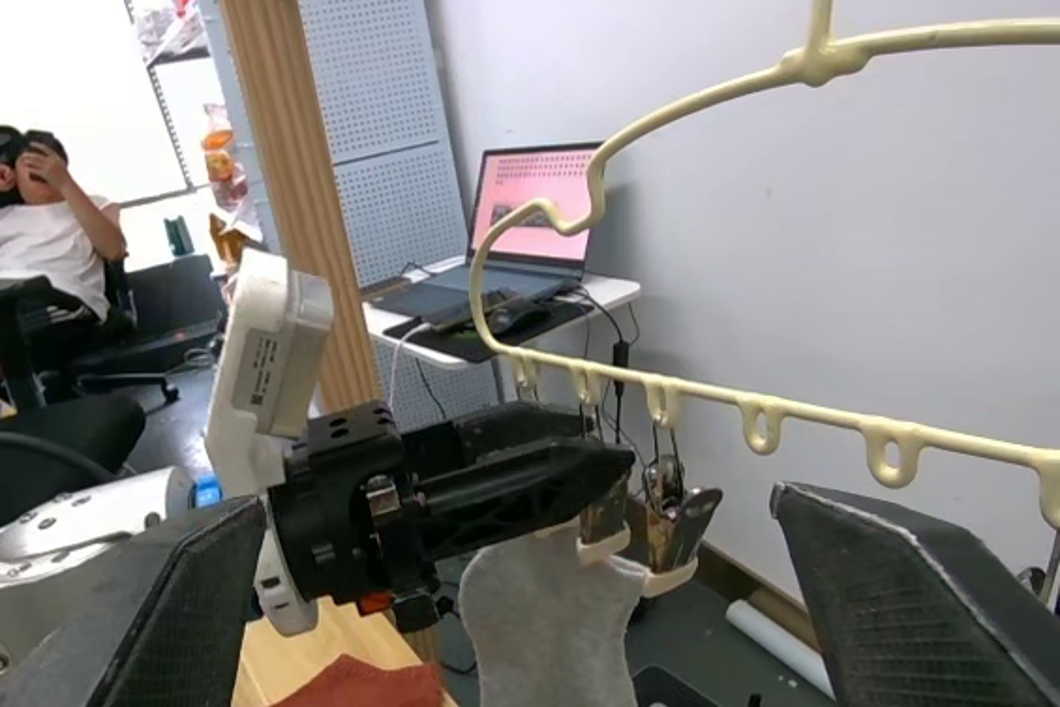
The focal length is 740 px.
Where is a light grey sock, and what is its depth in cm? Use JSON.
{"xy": [545, 619], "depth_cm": 31.9}
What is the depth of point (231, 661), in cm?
9.0
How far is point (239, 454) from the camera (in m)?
0.222
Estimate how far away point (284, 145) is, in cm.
50.6
